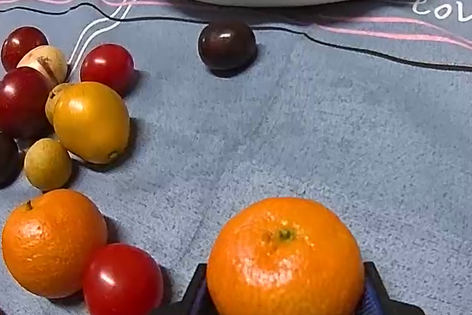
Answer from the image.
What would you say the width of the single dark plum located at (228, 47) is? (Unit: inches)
Around 1.2 inches
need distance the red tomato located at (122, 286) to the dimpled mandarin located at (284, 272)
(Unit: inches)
Around 2.2 inches
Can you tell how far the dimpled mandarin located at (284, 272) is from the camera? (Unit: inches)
Around 3.7 inches
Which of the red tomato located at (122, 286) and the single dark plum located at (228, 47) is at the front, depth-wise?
The red tomato
